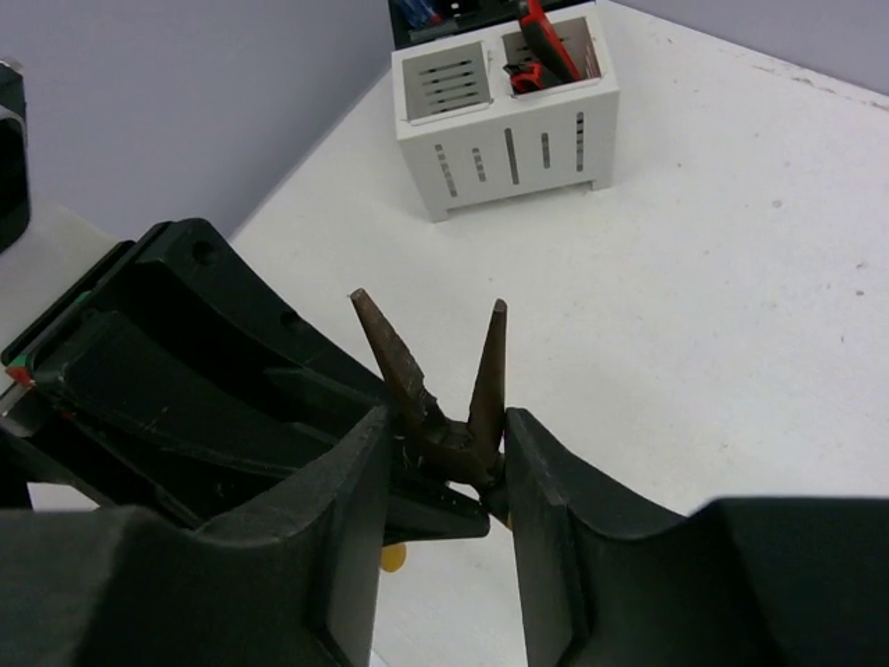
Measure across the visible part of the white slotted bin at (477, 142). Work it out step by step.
Actual size ~ 18.3 cm
Edges: (400, 144), (618, 89)
Size in pixels = sqrt((618 - 400)**2 + (144 - 89)**2) = 225 px
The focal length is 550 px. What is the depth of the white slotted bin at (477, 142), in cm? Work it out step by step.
Depth = focal length * actual size / size in pixels = 550 * 18.3 / 225 = 44.7 cm
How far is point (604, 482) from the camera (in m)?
0.092
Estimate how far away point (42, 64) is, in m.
0.441
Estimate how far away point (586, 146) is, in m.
0.493
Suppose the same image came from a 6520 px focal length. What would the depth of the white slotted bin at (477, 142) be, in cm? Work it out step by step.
Depth = focal length * actual size / size in pixels = 6520 * 18.3 / 225 = 530.3 cm
